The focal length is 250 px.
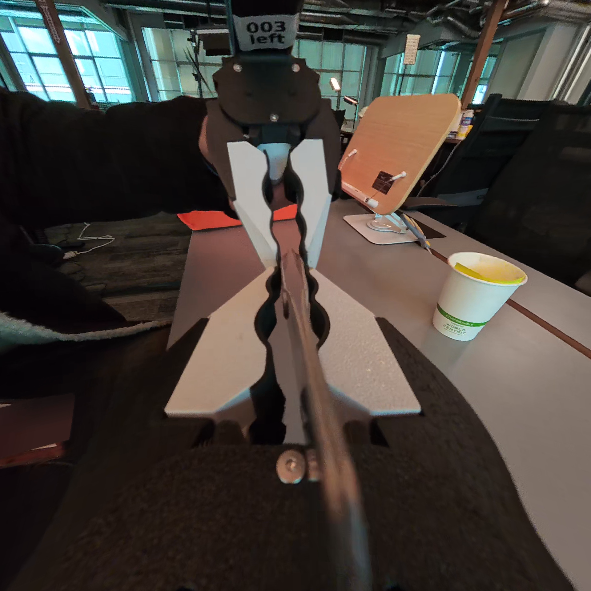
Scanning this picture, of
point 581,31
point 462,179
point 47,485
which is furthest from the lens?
point 581,31

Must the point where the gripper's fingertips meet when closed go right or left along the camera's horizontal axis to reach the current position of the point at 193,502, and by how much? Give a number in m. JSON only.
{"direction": "left", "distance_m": 0.018}

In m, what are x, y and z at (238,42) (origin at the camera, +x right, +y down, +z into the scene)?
(-0.038, -0.166, 0.162)

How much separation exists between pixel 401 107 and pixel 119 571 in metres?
0.759

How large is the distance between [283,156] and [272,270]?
122 mm

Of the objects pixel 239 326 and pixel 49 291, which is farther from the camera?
pixel 49 291

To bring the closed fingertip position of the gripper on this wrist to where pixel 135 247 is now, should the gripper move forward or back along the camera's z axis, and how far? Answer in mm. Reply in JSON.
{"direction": "forward", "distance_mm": 2006}

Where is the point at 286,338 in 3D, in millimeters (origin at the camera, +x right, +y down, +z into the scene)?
(-14, 64, 373)

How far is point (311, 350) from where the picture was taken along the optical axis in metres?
0.090

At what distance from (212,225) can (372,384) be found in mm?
709

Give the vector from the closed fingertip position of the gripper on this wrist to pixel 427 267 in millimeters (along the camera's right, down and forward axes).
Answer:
(297, -48, 404)

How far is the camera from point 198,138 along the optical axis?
255mm

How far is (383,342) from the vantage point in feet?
0.276

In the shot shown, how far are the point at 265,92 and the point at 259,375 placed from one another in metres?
0.191

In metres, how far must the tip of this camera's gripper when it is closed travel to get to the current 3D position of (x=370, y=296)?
0.343

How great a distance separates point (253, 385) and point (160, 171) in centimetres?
29.5

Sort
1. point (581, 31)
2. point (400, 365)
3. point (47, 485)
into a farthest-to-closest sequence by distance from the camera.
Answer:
1. point (581, 31)
2. point (47, 485)
3. point (400, 365)

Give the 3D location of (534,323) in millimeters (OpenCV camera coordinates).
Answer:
(395, 45, 409)

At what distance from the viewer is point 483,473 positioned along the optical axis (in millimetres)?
52

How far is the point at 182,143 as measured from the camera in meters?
0.259

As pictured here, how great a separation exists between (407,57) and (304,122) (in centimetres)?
526.4

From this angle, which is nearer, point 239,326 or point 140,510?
point 140,510

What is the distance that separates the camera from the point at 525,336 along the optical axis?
38.3 cm

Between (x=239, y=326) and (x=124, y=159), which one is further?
(x=124, y=159)

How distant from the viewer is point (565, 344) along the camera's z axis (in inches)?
14.63

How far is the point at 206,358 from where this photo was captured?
0.257 ft

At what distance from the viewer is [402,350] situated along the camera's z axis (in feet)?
0.265
